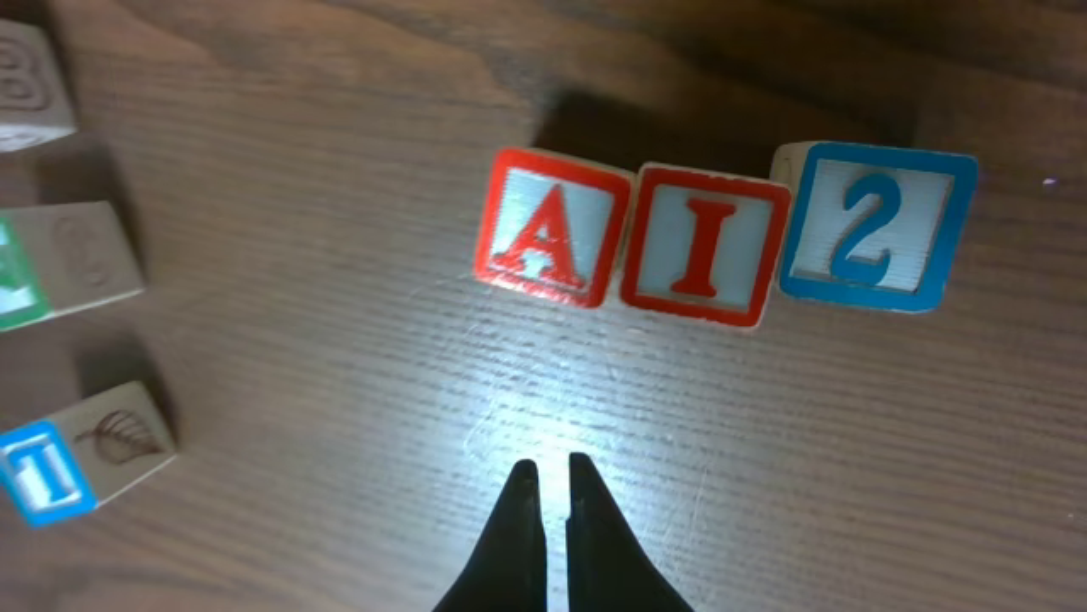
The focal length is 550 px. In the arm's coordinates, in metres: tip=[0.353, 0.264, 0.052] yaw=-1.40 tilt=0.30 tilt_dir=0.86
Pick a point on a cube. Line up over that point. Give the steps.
Cube: pixel (89, 451)
Spot straight below the gripper: (582, 386)
Gap right in the image ~ -0.145 m
Gap up in the image ~ -0.024 m
Image right, in the arm's axes = (cos(yaw), sin(yaw)) = (cos(-1.40), sin(-1.40)) = (0.170, -0.985)
Image up, in the arm's axes = (-sin(yaw), cos(yaw)) = (0.985, 0.170)
Move = gap right * image right + gap up * image up = -0.145 * (0.170, -0.985) + (-0.024) * (0.985, 0.170) = (-0.048, 0.139) m
New position = tip + move = (0.353, 0.264) + (-0.048, 0.139) = (0.305, 0.403) m
Length of the move = sqrt((-0.048)**2 + 0.139**2) = 0.147 m
Lined up to begin with (within 0.02 m)? 0.147 >= 0.02, so no
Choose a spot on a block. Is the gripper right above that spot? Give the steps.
Block: pixel (885, 196)
Spot straight below the gripper: (582, 386)
Gap right in the image ~ 0.060 m
Gap up in the image ~ 0.053 m
Image right, in the arm's axes = (cos(yaw), sin(yaw)) = (cos(-1.40), sin(-1.40)) = (0.170, -0.985)
Image up, in the arm's axes = (-sin(yaw), cos(yaw)) = (0.985, 0.170)
Move = gap right * image right + gap up * image up = 0.060 * (0.170, -0.985) + 0.053 * (0.985, 0.170) = (0.062, -0.050) m
New position = tip + move = (0.353, 0.264) + (0.062, -0.050) = (0.415, 0.214) m
Length of the move = sqrt(0.062**2 + (-0.050)**2) = 0.080 m
Lined up (within 0.02 m)? 0.080 >= 0.02, so no
